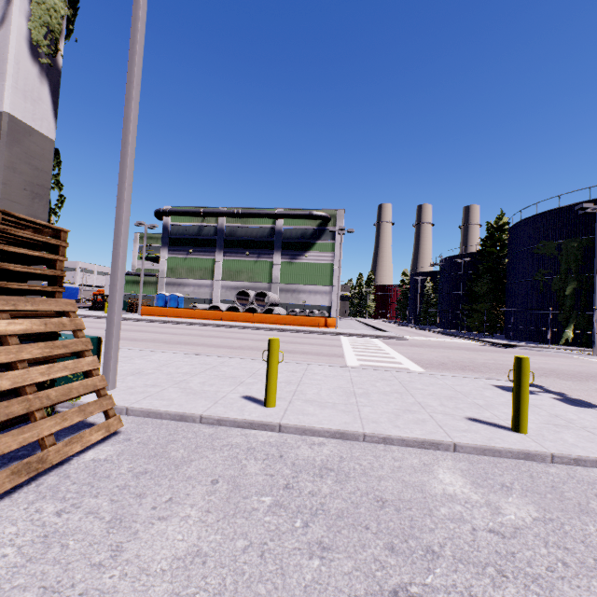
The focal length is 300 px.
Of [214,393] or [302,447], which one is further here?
[214,393]

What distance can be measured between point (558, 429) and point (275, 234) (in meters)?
37.0

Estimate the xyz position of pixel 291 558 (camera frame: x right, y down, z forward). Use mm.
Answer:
(-53, 1958, 2250)

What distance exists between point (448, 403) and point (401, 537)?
13.7 feet

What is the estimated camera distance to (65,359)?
512cm

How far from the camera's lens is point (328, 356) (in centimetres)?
1303

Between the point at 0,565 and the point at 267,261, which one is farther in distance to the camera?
the point at 267,261

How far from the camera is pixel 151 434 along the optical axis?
4188mm

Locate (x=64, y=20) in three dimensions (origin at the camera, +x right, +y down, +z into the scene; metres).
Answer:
(-4.95, -5.90, 6.33)

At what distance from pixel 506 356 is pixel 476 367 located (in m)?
6.15

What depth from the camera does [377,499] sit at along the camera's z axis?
3.03m

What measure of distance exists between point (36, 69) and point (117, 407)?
666 cm

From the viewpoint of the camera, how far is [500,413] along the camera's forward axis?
561 cm

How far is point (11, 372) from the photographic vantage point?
10.3 feet

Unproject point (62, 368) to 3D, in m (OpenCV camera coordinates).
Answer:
(-2.91, 0.87, 3.68)

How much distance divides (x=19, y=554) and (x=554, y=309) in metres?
34.3

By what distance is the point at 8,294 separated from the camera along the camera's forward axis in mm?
4301

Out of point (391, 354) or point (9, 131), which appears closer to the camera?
point (9, 131)

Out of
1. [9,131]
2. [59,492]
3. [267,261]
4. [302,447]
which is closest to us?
[59,492]

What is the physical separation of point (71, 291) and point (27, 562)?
55.3 m

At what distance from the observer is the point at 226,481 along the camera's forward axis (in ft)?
10.4

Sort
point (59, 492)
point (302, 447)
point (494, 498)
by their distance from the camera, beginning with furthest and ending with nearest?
point (302, 447)
point (494, 498)
point (59, 492)

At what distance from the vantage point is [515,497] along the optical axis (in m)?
3.21
